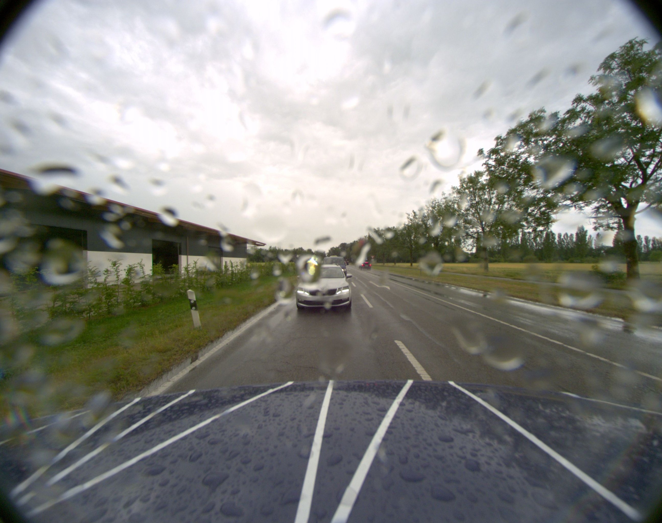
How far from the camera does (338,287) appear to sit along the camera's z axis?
717cm

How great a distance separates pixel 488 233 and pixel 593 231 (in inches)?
365

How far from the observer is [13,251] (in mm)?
30041

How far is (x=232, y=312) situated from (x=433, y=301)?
7.28 meters

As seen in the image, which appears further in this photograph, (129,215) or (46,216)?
(129,215)

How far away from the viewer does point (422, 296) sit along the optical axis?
34.3 ft

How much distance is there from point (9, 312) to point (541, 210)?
2377 centimetres

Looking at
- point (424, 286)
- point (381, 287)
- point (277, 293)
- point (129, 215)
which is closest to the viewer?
point (277, 293)

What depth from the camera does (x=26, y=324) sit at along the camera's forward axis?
5.53 meters

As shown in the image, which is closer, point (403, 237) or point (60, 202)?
point (60, 202)

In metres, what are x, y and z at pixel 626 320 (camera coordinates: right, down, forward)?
(7.96, 1.51, 6.28)

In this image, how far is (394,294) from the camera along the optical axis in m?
11.0

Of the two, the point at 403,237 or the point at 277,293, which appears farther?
the point at 403,237

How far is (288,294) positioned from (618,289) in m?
18.4

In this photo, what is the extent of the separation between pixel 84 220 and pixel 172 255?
47664 mm

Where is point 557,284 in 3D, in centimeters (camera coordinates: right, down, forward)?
(1564, 144, 1615)

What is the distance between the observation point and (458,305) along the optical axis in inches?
328

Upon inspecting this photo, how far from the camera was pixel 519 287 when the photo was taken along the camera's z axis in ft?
46.8

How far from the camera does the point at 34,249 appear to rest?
35537 millimetres

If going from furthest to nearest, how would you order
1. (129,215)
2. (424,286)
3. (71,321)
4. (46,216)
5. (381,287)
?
(129,215)
(46,216)
(424,286)
(381,287)
(71,321)

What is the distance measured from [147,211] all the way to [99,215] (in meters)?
5.13

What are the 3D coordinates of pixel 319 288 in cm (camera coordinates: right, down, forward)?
(-38, 74, 715)

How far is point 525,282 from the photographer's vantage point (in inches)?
694
